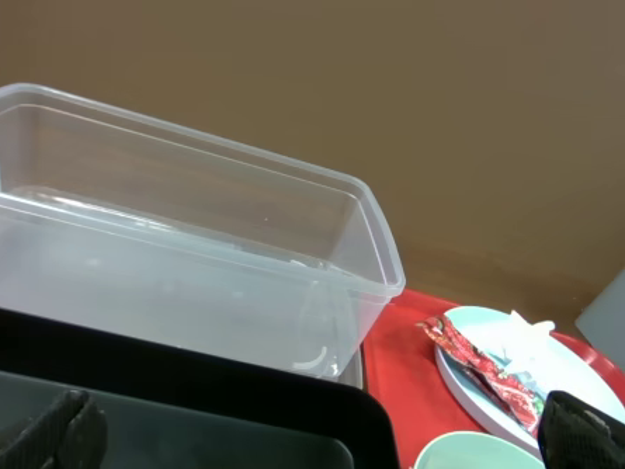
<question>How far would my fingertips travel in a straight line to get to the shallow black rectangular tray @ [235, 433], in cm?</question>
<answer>20.9 cm</answer>
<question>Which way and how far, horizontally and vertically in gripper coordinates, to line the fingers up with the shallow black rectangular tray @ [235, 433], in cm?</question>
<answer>left: 5.4 cm; down: 15.2 cm</answer>
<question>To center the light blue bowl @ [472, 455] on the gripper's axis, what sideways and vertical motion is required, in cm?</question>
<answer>right: 9.6 cm; down: 17.0 cm</answer>
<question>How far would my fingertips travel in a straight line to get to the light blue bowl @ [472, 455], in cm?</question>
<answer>23.5 cm</answer>
